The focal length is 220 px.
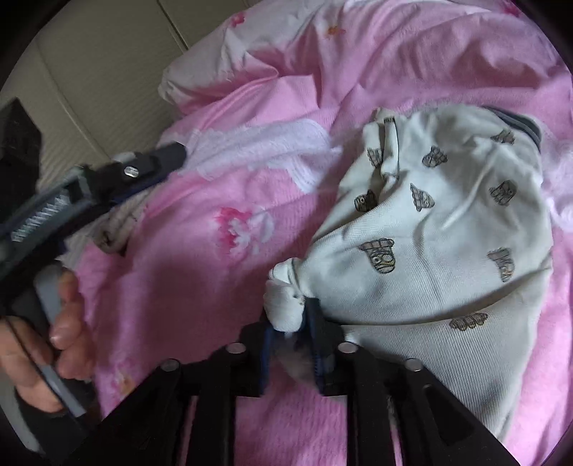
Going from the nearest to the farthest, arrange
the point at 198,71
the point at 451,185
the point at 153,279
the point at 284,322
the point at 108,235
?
the point at 284,322
the point at 451,185
the point at 153,279
the point at 108,235
the point at 198,71

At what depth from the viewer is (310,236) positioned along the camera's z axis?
0.161 meters

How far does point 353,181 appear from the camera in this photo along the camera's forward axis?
159 mm

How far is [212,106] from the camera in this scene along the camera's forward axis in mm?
386

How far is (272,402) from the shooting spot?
0.357 ft

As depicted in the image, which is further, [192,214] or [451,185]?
[192,214]

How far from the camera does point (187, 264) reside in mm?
192

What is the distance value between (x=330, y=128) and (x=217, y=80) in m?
0.338

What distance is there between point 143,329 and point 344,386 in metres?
0.194

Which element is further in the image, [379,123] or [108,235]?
[108,235]

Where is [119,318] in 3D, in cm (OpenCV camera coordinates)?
(-19.5, 8.3, 18.7)

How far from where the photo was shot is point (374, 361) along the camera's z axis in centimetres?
6.8

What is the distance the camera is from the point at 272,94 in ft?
0.989

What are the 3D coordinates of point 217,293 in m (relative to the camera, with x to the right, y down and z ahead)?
(-0.060, 0.039, 0.174)

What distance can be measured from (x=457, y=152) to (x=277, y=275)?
168 mm

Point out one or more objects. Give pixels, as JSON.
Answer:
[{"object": "navy striped cuff", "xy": [523, 124]}]

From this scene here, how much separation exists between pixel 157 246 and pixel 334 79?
0.339 m

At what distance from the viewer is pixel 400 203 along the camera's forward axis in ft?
0.380
